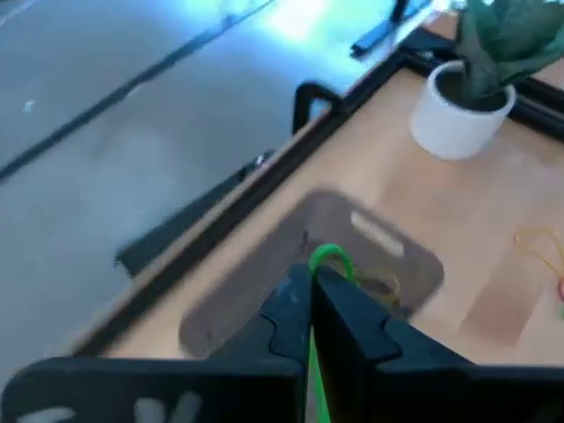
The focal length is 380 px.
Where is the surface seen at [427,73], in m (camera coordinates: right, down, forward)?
(0.207, -0.198, 0.557)

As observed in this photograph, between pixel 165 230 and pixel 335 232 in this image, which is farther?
pixel 165 230

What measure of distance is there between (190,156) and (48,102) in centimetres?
80.3

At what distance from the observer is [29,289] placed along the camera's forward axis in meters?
1.273

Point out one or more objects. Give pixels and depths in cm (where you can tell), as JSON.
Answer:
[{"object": "green rubber band", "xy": [328, 259]}, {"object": "bin", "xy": [400, 254], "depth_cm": 35.1}, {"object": "green strand", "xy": [322, 403]}]

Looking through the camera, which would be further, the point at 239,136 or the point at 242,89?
the point at 242,89

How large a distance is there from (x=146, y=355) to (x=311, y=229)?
0.203m

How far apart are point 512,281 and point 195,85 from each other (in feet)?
5.692

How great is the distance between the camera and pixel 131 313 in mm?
354

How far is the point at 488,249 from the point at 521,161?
0.145 metres

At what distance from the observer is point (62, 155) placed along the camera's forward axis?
1594 millimetres

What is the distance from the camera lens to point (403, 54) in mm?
564

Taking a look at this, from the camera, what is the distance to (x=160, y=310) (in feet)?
1.218

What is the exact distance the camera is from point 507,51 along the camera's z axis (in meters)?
0.372

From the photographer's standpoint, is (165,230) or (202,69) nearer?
(165,230)

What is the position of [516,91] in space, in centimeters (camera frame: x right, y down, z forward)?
(32.7, -16.8, 54.7)

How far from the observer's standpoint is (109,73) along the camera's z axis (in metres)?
1.884

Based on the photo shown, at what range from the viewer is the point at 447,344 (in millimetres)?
366
